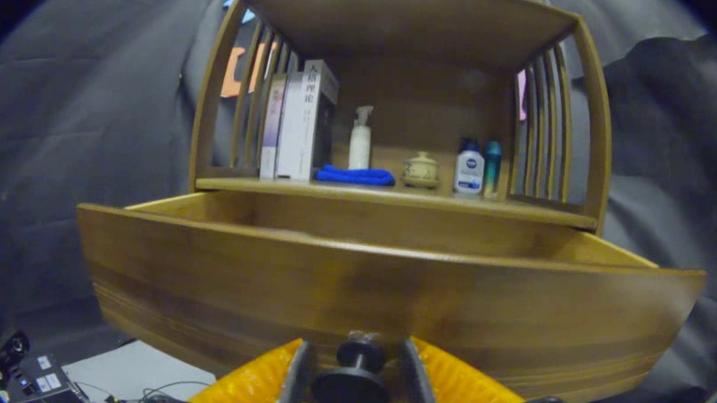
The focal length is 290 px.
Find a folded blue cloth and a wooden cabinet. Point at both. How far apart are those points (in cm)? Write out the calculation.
Folded blue cloth: at (355, 175), depth ≈ 51.6 cm
Wooden cabinet: at (408, 21), depth ≈ 39.6 cm
Gap in the image plane ≈ 35.3 cm
Depth gap = 51.6 - 39.6 = 12.0 cm
Total distance = √(gap in the image plane² + depth gap²) = √(35.3² + 12.0²) = 37.3 cm
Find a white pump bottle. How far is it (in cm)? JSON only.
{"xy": [360, 138], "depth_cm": 59.5}
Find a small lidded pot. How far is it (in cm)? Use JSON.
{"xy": [420, 169], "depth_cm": 56.2}
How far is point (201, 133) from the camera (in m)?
0.32
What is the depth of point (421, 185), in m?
0.57
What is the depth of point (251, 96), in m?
0.45
